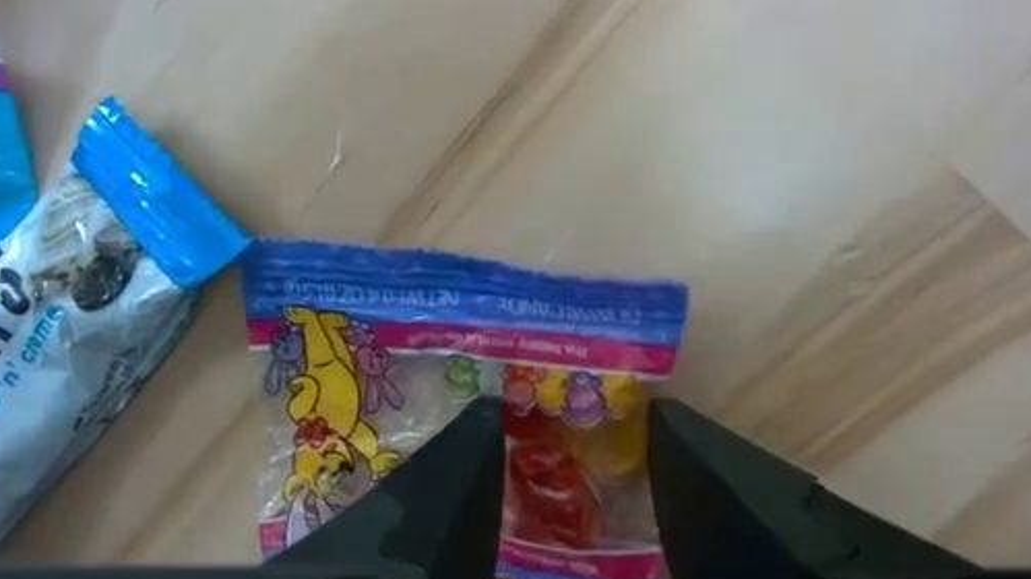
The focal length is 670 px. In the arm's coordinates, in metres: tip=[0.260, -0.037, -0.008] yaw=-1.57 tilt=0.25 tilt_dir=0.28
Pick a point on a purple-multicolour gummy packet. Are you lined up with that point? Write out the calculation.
Purple-multicolour gummy packet: pixel (467, 387)
Going straight down, the gripper lands at: (578, 427)
Gap right in the image ≈ -0.018 m
Gap up in the image ≈ 0.007 m
Image right, in the arm's axes = (cos(yaw), sin(yaw)) = (cos(-1.57), sin(-1.57)) = (0.001, -1.000)
Image up, in the arm's axes = (-sin(yaw), cos(yaw)) = (1.000, 0.001)
Move = gap right · image right + gap up · image up = -0.018 · (0.001, -1.000) + 0.007 · (1.000, 0.001) = (0.007, 0.018) m
New position = tip + move = (0.260, -0.037) + (0.007, 0.018) = (0.267, -0.019) m
Distance to move = √(0.007² + 0.018²) = 0.019 m
Lined up (within 0.02 m)? 0.019 < 0.02, so yes
